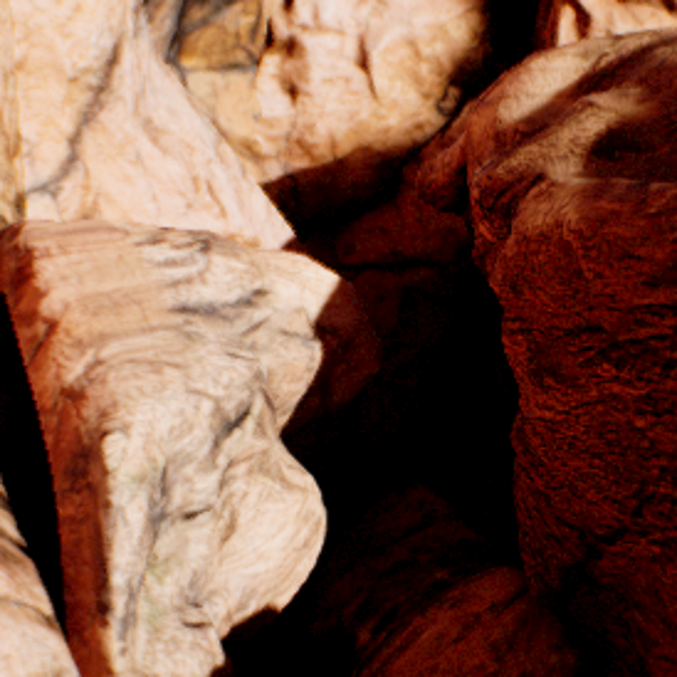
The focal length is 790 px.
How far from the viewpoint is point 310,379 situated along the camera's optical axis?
635 inches

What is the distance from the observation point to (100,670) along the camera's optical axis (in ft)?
31.8

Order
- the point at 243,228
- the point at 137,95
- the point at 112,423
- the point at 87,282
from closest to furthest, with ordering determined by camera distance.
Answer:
the point at 112,423 < the point at 87,282 < the point at 137,95 < the point at 243,228

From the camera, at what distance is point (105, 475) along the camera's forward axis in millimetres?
10564

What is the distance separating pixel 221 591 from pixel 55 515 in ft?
10.5

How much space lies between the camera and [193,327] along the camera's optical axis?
1350 cm

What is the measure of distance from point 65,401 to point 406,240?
67.9 ft

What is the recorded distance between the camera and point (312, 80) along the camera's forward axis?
3026cm

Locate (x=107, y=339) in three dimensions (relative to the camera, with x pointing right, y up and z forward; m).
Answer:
(-3.27, -0.11, 12.44)

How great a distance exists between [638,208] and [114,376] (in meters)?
7.83

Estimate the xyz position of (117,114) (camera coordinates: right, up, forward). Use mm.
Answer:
(-4345, 4450, 18015)

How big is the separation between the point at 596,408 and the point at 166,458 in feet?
21.0

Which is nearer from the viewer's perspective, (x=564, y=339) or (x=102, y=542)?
(x=102, y=542)

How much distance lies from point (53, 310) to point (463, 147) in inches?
470

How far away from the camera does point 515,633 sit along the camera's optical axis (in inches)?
617

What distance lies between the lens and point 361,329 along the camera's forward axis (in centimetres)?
1661

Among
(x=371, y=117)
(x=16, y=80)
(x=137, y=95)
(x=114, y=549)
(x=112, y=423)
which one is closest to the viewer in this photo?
(x=114, y=549)

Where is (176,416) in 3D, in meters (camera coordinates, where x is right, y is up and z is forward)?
(-2.22, -1.19, 11.81)

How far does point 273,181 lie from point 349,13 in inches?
256

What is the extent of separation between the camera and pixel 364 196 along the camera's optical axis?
104ft

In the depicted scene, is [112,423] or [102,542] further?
[112,423]

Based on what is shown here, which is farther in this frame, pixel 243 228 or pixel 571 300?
pixel 243 228

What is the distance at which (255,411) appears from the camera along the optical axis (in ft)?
45.0
